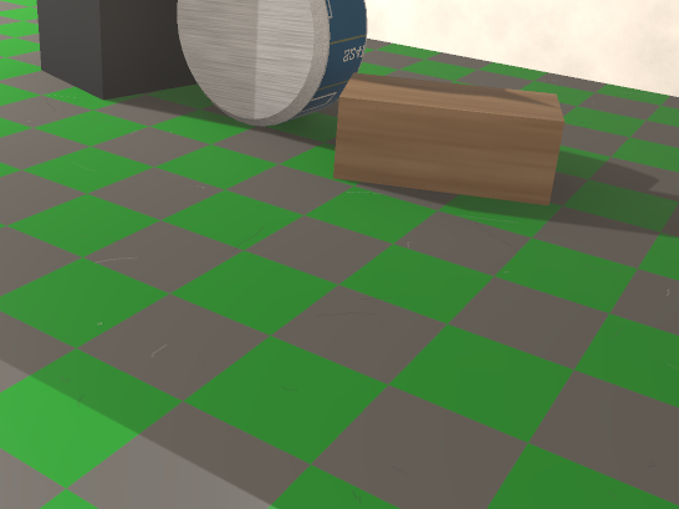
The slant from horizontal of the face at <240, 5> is 90 deg.
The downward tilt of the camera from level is 27 deg.
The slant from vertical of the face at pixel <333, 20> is 11 deg.
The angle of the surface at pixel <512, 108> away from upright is 90 deg.
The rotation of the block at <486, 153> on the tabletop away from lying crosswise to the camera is 9 deg.
